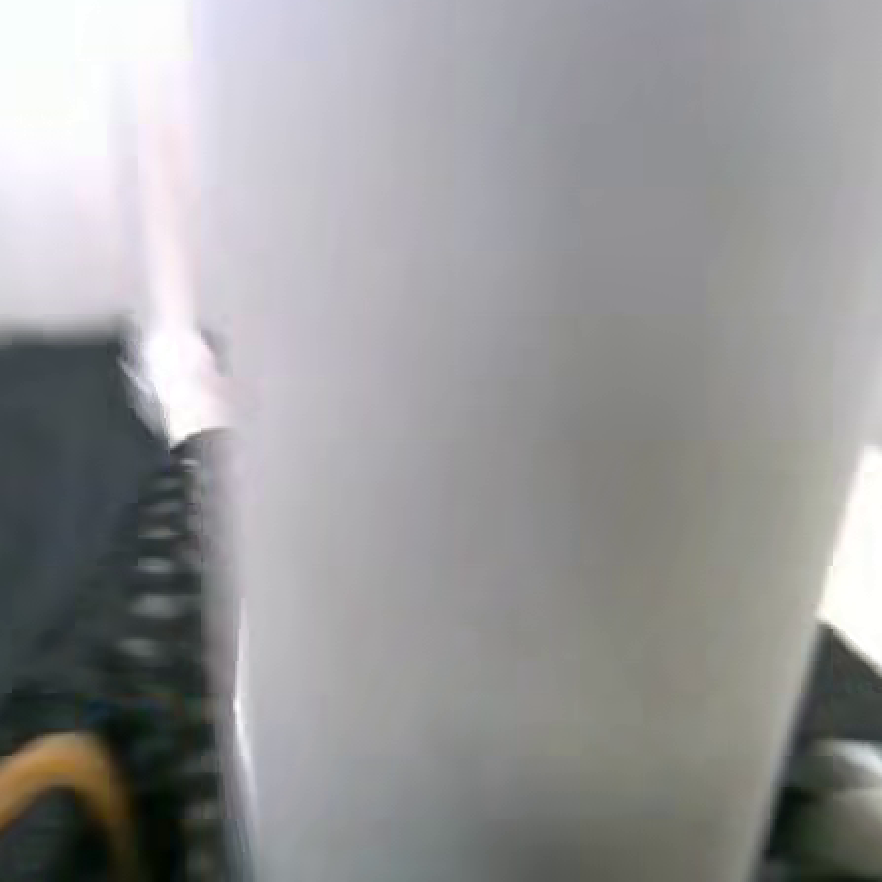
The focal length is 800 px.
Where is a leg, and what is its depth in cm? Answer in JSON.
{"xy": [523, 427], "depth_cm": 5.3}
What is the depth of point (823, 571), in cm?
6.4
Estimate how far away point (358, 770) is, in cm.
6.7
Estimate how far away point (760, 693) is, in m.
0.064
